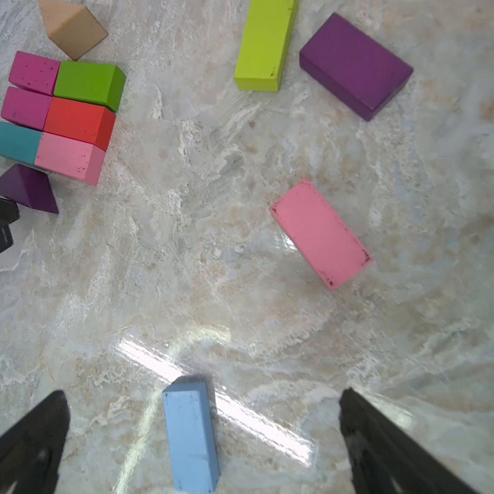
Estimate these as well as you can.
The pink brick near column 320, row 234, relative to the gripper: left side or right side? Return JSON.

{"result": "right"}

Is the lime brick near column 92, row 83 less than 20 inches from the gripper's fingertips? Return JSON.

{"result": true}

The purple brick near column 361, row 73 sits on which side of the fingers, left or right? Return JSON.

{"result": "right"}

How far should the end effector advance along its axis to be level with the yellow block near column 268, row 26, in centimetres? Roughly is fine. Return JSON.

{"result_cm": 16}

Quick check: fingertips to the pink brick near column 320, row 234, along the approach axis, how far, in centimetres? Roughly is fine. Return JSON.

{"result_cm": 9}

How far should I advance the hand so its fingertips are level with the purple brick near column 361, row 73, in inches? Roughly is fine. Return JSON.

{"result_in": 5}

